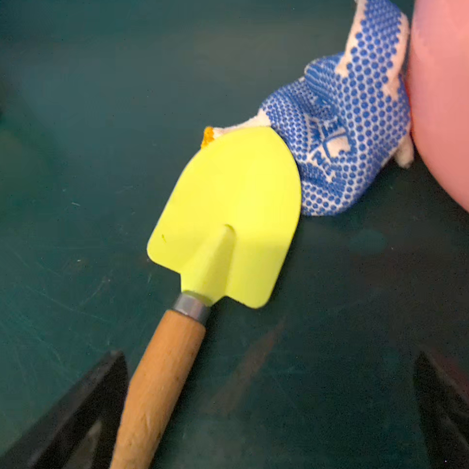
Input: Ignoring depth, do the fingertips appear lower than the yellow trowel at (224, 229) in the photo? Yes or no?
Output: yes
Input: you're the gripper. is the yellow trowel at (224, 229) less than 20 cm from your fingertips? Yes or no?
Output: yes
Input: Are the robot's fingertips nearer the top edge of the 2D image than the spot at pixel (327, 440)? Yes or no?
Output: yes
